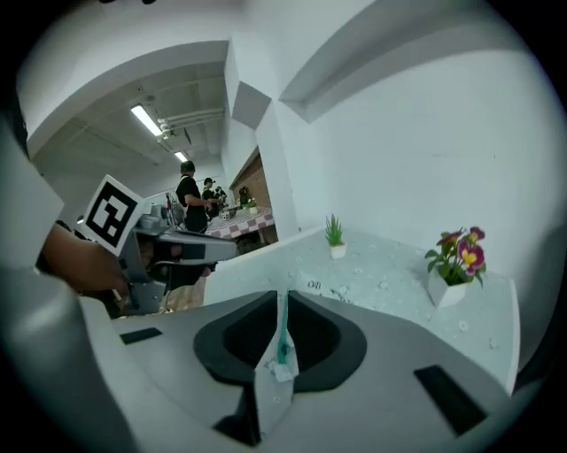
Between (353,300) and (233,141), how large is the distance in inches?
104.12

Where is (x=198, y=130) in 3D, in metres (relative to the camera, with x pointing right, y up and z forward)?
(-2.386, 2.703, 2.955)

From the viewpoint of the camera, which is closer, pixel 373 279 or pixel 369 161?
pixel 373 279

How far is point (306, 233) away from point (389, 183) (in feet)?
1.39

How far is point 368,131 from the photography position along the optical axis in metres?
0.40

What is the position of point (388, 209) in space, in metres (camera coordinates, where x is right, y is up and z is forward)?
(0.403, 0.062, 0.432)

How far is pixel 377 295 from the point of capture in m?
0.24

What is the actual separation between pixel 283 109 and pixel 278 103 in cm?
4.4

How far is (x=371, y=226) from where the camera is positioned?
518 mm

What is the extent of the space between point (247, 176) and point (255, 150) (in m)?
1.13

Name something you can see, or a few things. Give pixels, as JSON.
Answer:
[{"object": "zipper", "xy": [282, 341]}]

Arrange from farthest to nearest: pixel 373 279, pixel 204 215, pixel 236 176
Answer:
1. pixel 236 176
2. pixel 204 215
3. pixel 373 279

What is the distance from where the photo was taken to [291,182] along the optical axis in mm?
695

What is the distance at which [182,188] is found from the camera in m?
1.22

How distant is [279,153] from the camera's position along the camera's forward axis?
70.1 centimetres

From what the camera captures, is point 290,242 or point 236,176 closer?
point 290,242

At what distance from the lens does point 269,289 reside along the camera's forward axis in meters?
0.34

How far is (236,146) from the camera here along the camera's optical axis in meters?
1.94
